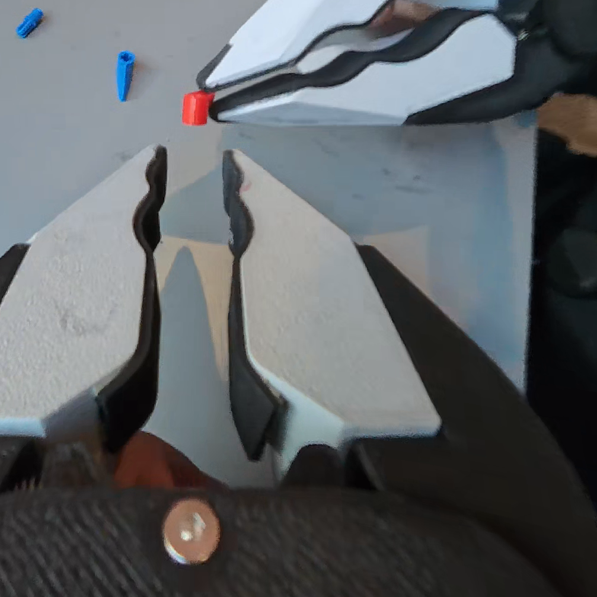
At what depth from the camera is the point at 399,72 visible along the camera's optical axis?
0.486 feet

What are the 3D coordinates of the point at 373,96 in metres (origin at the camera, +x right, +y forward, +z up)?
(0.023, 0.149, 0.065)

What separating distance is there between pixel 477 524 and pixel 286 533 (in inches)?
0.90

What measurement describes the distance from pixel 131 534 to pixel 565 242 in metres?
0.254

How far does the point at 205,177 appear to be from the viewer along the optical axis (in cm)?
19.4

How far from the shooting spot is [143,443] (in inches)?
6.10

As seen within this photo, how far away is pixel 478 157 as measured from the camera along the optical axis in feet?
0.846

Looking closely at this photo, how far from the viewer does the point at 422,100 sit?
0.516ft

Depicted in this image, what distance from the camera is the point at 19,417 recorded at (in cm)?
6.3

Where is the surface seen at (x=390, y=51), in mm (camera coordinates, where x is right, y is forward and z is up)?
(30, 151, 81)

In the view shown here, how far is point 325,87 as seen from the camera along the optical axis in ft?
0.459

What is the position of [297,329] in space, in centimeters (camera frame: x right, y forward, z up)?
(-0.1, 8.1, -0.4)

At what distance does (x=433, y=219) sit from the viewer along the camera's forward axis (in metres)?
0.234

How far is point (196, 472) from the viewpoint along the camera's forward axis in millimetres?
162
